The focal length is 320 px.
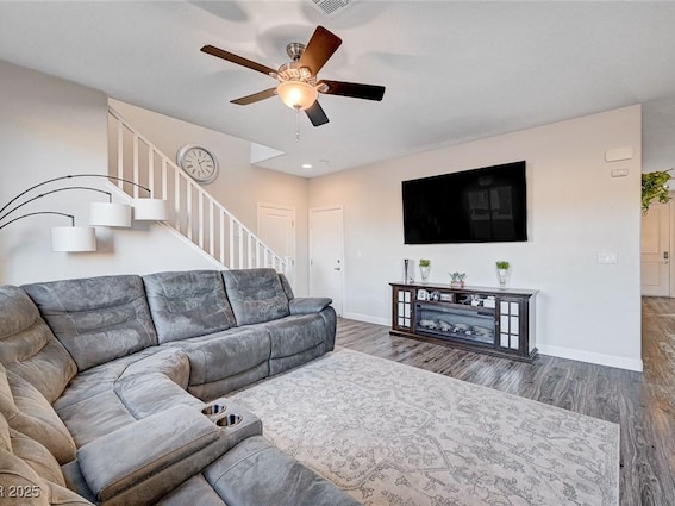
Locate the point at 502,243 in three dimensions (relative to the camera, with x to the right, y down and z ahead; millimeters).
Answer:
(2093, -121, 3933)

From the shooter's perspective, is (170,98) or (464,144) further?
(464,144)

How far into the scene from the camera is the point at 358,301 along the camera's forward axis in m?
5.55

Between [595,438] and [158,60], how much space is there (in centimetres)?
407

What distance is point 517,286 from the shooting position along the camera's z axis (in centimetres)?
383

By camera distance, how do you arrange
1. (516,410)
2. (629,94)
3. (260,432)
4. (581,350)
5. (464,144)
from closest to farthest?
1. (260,432)
2. (516,410)
3. (629,94)
4. (581,350)
5. (464,144)

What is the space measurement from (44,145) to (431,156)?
4241 mm

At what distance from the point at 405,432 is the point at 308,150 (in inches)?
149

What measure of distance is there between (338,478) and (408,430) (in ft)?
2.03

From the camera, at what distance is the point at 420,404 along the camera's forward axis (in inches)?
96.7

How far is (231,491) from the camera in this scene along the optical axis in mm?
1072

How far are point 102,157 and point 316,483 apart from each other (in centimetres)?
346

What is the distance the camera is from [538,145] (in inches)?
143

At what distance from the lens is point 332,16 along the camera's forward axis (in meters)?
1.95

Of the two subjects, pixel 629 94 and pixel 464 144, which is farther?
pixel 464 144

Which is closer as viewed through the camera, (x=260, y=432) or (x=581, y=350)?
(x=260, y=432)

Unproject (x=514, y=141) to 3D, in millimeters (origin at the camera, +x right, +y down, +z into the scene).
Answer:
(2173, -1366, 3803)

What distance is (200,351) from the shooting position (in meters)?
2.51

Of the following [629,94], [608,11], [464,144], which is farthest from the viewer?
[464,144]

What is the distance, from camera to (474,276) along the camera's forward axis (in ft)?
13.8

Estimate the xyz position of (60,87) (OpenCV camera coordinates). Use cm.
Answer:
(-241, -145, 294)

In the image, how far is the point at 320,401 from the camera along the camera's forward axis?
2.54 m

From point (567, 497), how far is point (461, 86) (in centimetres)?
293
